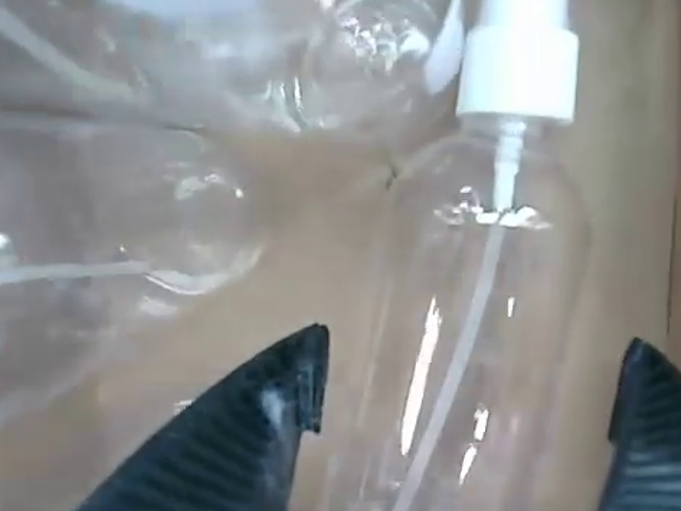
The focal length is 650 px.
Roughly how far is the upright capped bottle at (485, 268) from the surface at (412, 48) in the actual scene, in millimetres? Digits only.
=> 54
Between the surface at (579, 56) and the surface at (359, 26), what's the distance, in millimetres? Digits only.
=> 50
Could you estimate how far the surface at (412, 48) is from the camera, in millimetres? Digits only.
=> 146
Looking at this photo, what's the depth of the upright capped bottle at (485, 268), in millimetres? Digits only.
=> 149
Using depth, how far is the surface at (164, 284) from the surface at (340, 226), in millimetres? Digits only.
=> 46
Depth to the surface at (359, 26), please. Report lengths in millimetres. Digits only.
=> 148
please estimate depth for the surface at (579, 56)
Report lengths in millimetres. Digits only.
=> 140
